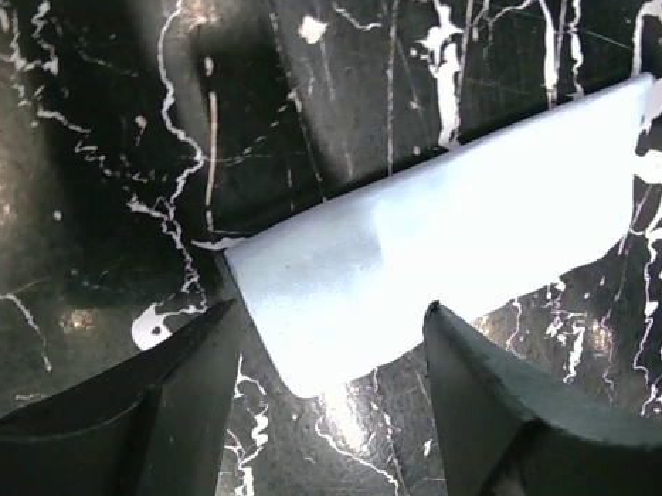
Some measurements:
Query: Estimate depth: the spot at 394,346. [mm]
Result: ~190 millimetres.
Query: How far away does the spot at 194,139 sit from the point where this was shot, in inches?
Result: ~5.3 inches.
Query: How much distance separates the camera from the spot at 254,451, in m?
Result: ~0.189 metres.
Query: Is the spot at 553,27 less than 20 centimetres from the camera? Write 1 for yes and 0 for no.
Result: 1
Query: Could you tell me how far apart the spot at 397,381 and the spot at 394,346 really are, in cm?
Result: ~1.7 centimetres.
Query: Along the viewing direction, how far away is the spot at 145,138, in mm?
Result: ~130 millimetres.
